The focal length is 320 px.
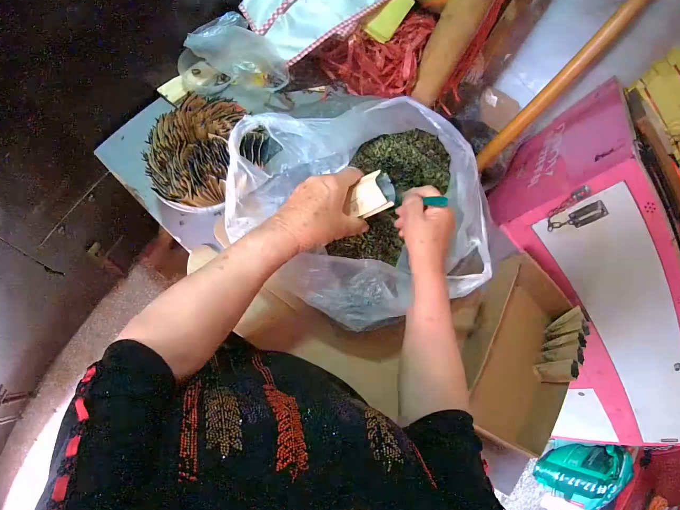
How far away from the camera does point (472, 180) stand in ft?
1.417

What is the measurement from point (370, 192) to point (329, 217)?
0.060 m

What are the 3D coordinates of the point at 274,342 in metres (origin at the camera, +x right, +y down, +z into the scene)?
(-0.094, 0.128, 0.451)

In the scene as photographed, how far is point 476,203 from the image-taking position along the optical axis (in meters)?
0.436

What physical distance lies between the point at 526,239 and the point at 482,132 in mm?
388

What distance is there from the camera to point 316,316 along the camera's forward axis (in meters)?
0.457

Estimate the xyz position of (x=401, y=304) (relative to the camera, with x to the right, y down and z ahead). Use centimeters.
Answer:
(8.1, 6.5, 42.1)

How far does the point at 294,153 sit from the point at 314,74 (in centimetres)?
28.4

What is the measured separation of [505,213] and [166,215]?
0.894 metres

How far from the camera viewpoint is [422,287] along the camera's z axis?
0.384m

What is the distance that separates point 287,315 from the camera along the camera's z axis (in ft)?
1.472

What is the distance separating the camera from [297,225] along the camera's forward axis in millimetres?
313

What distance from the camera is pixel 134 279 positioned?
0.784 meters

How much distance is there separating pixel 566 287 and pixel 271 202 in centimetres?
67.2

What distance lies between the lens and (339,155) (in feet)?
1.416

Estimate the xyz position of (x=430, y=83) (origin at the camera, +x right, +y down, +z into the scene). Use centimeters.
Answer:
(18.7, -34.8, 57.3)

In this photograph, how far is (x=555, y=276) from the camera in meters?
0.619
